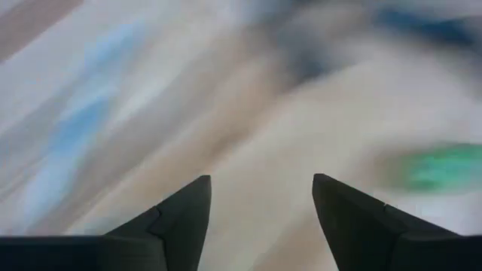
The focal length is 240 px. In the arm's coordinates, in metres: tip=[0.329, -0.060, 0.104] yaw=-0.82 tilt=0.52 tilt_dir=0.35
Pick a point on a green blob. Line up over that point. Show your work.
Green blob: pixel (445, 167)
Spot straight below the gripper: (225, 175)
Offset right in the image ≈ 0.261 m
Offset up in the image ≈ 0.007 m
Image right, in the arm's axes = (cos(yaw), sin(yaw)) = (cos(-0.82), sin(-0.82)) = (0.682, -0.731)
Image up, in the arm's axes = (-sin(yaw), cos(yaw)) = (0.731, 0.682)
Move = offset right · image right + offset up · image up = 0.261 · (0.682, -0.731) + 0.007 · (0.731, 0.682) = (0.183, -0.186) m
Target = tip + move = (0.329, -0.060) + (0.183, -0.186) = (0.512, -0.246) m
Distance to move = √(0.183² + (-0.186)²) = 0.261 m
Lined up already (within 0.02 m)? 0.261 ≥ 0.02, so no
